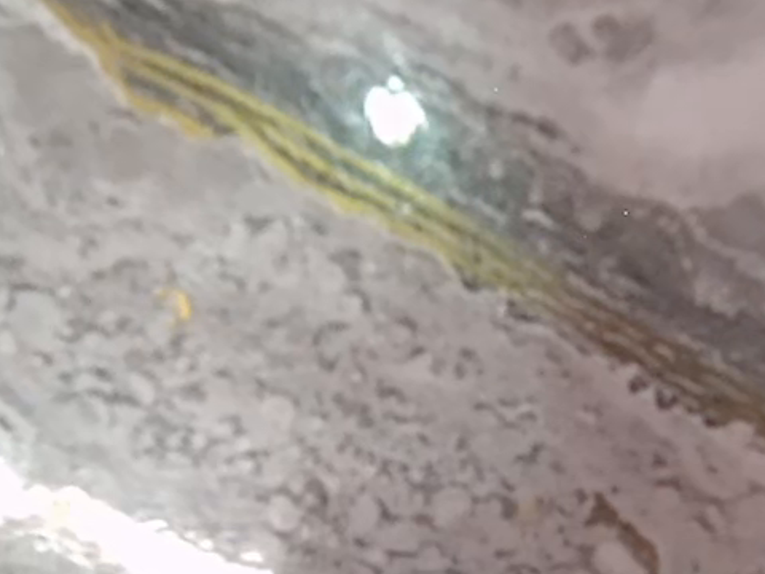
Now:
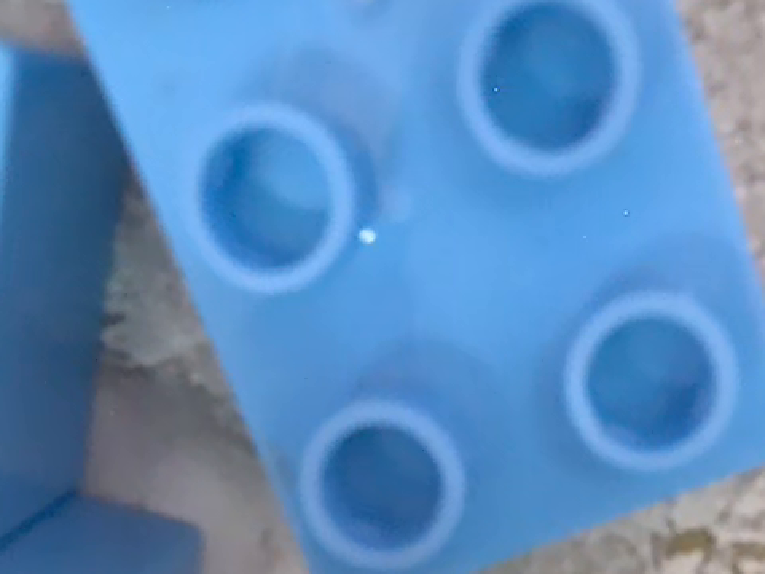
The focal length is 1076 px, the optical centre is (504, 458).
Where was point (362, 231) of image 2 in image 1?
out of view
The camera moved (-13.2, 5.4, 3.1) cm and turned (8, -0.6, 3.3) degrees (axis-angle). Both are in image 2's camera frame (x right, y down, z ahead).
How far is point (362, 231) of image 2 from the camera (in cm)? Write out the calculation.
Match in image 1: out of view, so can't triangulate
Estimated depth ≈ 6.0 cm
